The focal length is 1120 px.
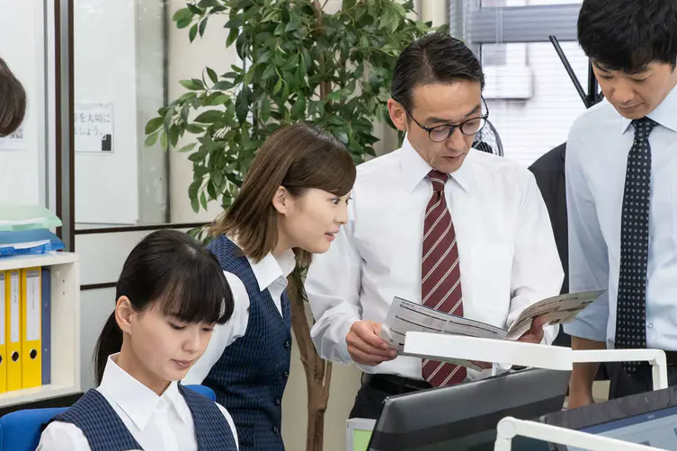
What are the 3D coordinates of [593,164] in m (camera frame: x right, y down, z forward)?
(0.51, -0.12, 2.24)

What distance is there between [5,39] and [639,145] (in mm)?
2175

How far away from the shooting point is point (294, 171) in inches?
81.5

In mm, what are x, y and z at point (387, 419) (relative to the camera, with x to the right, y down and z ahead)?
(54, 215, 1253)

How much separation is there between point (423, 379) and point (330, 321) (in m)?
0.21

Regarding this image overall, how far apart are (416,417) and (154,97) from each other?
9.22 ft

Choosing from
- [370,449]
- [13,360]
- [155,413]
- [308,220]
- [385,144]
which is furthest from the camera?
[385,144]

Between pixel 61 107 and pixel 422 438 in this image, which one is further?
pixel 61 107

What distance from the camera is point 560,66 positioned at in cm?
407

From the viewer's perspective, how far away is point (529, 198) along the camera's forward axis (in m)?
2.27

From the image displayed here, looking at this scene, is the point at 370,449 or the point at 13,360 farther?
the point at 13,360

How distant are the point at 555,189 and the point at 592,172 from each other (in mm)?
1035

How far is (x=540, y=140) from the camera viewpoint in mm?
4105

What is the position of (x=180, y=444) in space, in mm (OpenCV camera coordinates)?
(-249, 344, 1758)

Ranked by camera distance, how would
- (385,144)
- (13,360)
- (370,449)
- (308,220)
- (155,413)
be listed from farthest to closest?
(385,144)
(13,360)
(308,220)
(155,413)
(370,449)

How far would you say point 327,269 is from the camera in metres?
2.24

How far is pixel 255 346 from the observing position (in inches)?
81.4

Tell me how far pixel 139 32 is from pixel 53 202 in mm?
688

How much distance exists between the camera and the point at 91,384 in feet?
11.7

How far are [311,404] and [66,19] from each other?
150 centimetres

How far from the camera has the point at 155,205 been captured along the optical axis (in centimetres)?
394

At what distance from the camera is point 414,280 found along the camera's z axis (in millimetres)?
2197

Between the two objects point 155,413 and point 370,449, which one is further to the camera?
point 155,413
